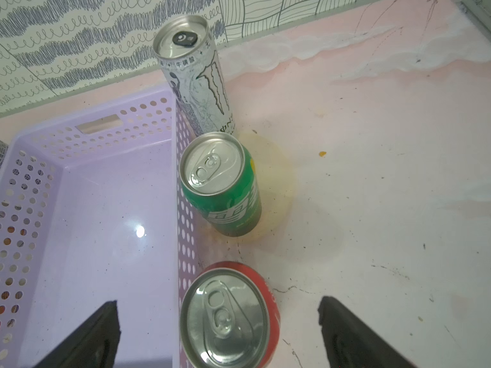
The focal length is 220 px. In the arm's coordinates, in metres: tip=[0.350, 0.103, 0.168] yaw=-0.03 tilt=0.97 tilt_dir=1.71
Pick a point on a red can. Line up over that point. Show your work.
Red can: pixel (225, 323)
Where the gripper would land: (234, 311)
Gap right in the picture: about -0.005 m
Gap up in the picture: about -0.005 m
Picture right, in the arm's axes = (cos(yaw), sin(yaw)) = (cos(-0.03), sin(-0.03)) = (1.000, -0.030)
Picture up, in the arm's axes = (-sin(yaw), cos(yaw)) = (0.030, 1.000)
Move = gap right * picture right + gap up * picture up = -0.005 * (1.000, -0.030) + (-0.005) * (0.030, 1.000) = (-0.005, -0.005) m
New position = tip + move = (0.350, 0.103) + (-0.005, -0.005) = (0.345, 0.098) m
Distance to move = sqrt((-0.005)^2 + (-0.005)^2) = 0.007 m
Lined up to begin with (within 0.02 m)? 0.007 < 0.02, so yes
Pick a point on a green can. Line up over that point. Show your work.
Green can: pixel (219, 184)
Where the gripper would land: (234, 311)
Gap right in the picture: about -0.008 m
Gap up in the picture: about 0.080 m
Picture right, in the arm's axes = (cos(yaw), sin(yaw)) = (cos(-0.03), sin(-0.03)) = (1.000, -0.030)
Picture up, in the arm's axes = (-sin(yaw), cos(yaw)) = (0.030, 1.000)
Move = gap right * picture right + gap up * picture up = -0.008 * (1.000, -0.030) + 0.080 * (0.030, 1.000) = (-0.006, 0.080) m
New position = tip + move = (0.350, 0.103) + (-0.006, 0.080) = (0.344, 0.183) m
Distance to move = sqrt((-0.006)^2 + 0.080^2) = 0.080 m
Lined up to begin with (within 0.02 m)? 0.080 >= 0.02, so no
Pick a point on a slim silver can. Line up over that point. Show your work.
Slim silver can: pixel (195, 76)
Where the gripper would land: (234, 311)
Gap right in the picture: about -0.027 m
Gap up in the picture: about 0.179 m
Picture right, in the arm's axes = (cos(yaw), sin(yaw)) = (cos(-0.03), sin(-0.03)) = (1.000, -0.030)
Picture up, in the arm's axes = (-sin(yaw), cos(yaw)) = (0.030, 1.000)
Move = gap right * picture right + gap up * picture up = -0.027 * (1.000, -0.030) + 0.179 * (0.030, 1.000) = (-0.022, 0.180) m
New position = tip + move = (0.350, 0.103) + (-0.022, 0.180) = (0.328, 0.283) m
Distance to move = sqrt((-0.022)^2 + 0.180^2) = 0.181 m
Lined up to begin with (within 0.02 m)? 0.181 >= 0.02, so no
